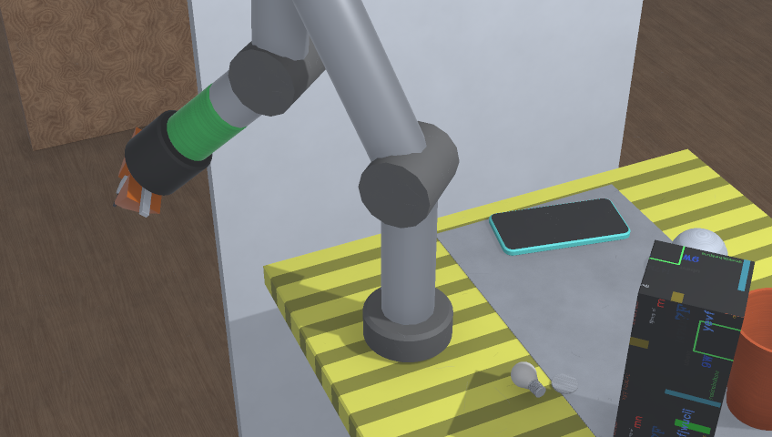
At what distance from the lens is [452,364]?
3.487 ft

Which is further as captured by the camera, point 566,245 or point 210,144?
point 566,245

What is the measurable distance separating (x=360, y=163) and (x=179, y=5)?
1372 millimetres

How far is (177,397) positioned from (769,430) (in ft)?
4.04

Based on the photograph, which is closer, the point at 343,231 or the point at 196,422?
the point at 343,231

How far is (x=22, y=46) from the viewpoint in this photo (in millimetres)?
2471

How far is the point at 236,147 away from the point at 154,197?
0.553ft

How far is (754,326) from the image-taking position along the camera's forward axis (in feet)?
3.30

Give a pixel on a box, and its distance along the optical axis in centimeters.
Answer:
(682,342), 86.1 centimeters

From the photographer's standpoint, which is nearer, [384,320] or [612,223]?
[384,320]

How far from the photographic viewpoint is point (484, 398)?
102.8 cm

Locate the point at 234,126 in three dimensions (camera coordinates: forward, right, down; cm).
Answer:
(104.2, -14.1, -8.6)

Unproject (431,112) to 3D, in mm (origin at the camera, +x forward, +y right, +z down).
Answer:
(1346, 54, -127)

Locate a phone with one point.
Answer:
[558, 227]

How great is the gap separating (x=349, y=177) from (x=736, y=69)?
1881 millimetres

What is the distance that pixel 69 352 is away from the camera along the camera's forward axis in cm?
208.4

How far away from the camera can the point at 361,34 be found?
35.78 inches

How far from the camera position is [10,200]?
2471mm

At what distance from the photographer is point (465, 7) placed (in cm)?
128.2
